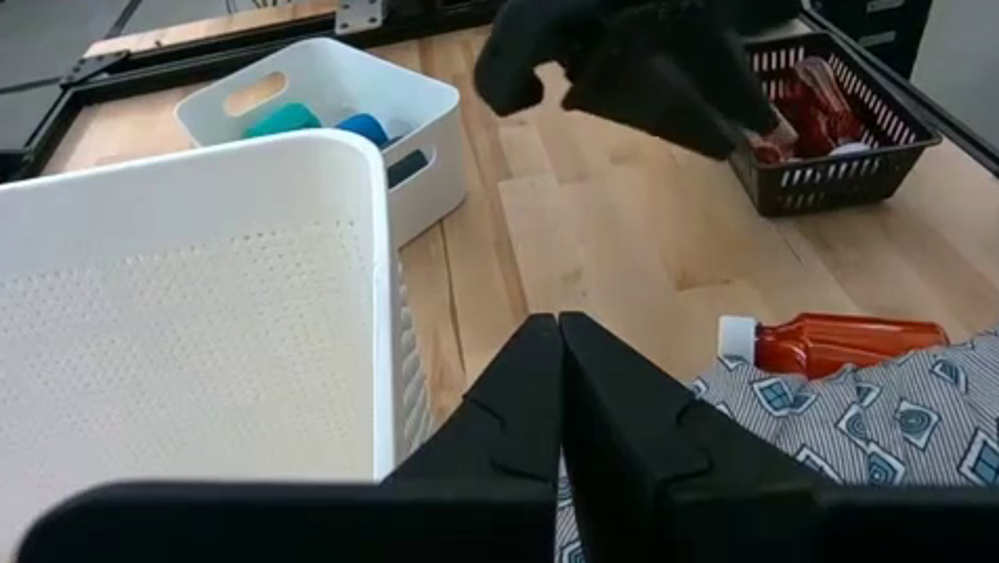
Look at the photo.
Q: in the gripper's frame, how should the end effector translate to align with the white cap @ [735, 345]? Right 110 mm / down 122 mm
Shift the hand to face the red bottle: how much over and up or down? Right 148 mm / down 119 mm
I need the distance between the fingertips and the small black slotted basket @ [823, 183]. Roughly 377 mm
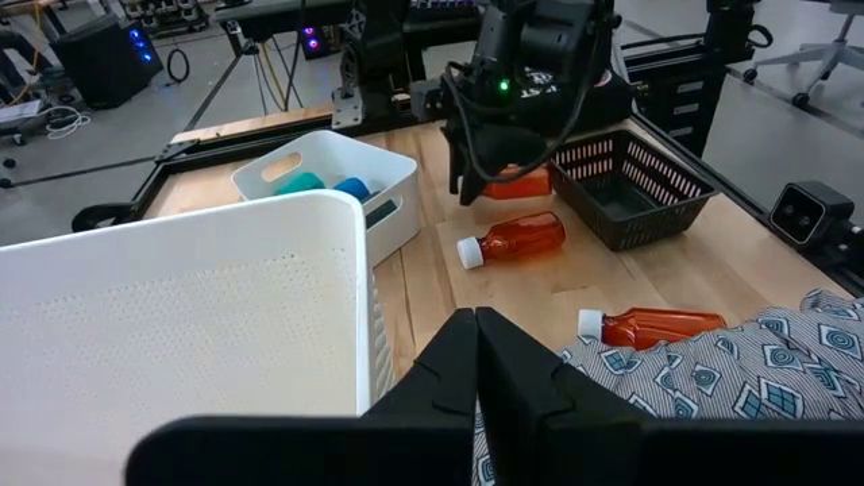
I need the distance between the fingertips and the white cap @ [469, 245]. Roughly 326 mm
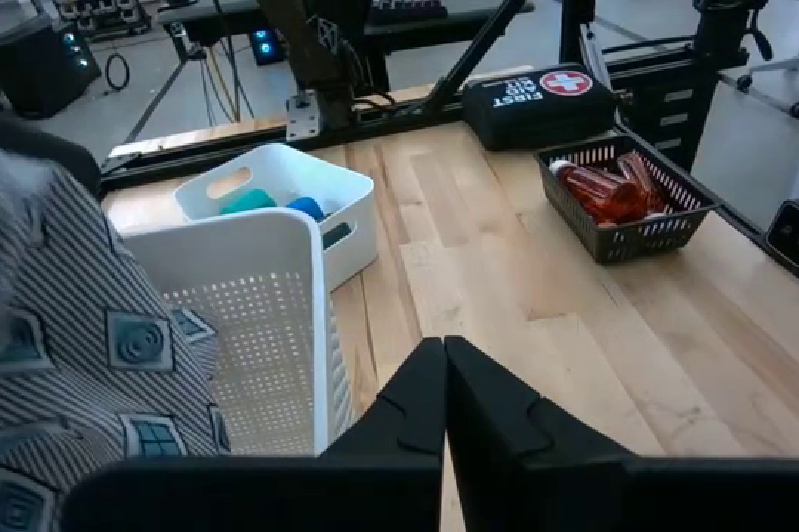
I need the distance between the fingertips and the black basket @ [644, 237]. Roughly 382 mm
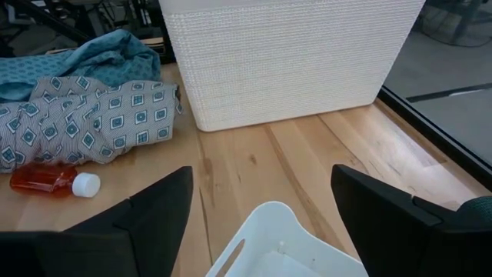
I need the distance between the fingertips and the red bottle. Roughly 336 mm
